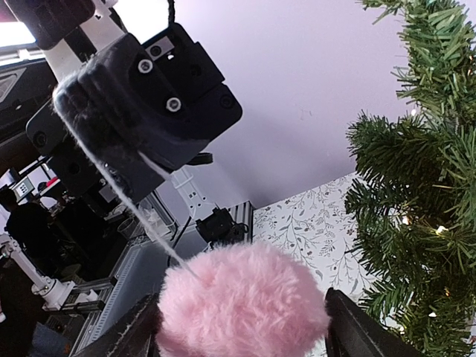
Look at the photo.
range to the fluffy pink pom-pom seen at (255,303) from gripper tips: 14 millimetres
